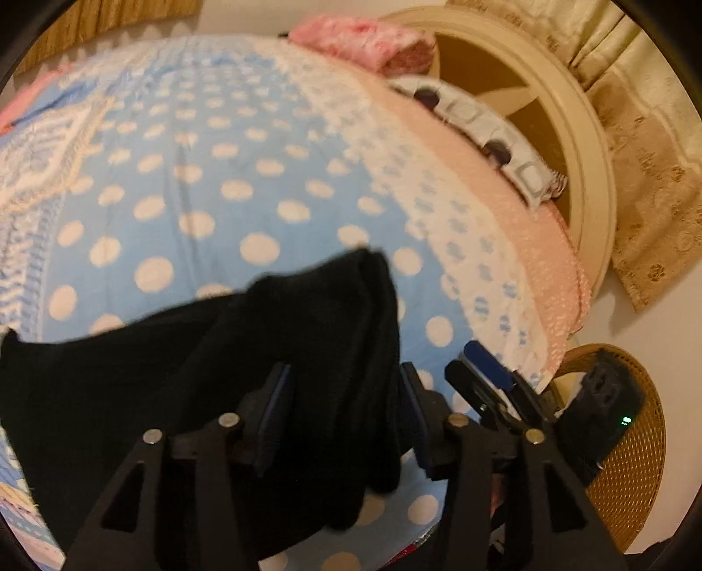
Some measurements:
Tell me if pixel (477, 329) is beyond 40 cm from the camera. No.
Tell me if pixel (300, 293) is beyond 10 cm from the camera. Yes.
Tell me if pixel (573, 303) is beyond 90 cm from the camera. No.
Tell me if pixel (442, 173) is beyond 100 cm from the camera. No.
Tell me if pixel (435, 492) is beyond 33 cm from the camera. No.
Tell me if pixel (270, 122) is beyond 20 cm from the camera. Yes.
